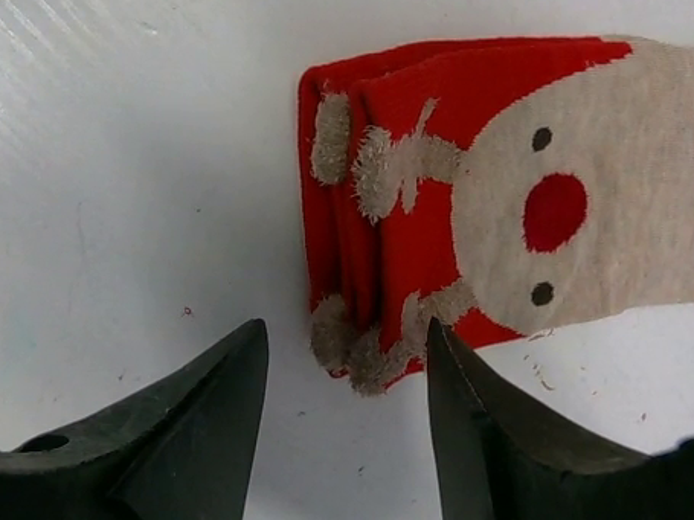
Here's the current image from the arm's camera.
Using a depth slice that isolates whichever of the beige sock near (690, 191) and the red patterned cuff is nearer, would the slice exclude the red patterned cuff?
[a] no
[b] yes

[a]

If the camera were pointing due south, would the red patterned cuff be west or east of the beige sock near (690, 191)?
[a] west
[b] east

[b]

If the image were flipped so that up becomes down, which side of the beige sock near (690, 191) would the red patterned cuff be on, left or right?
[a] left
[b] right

[a]

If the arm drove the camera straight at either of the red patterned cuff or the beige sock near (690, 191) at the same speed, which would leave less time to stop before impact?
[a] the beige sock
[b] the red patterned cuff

[b]

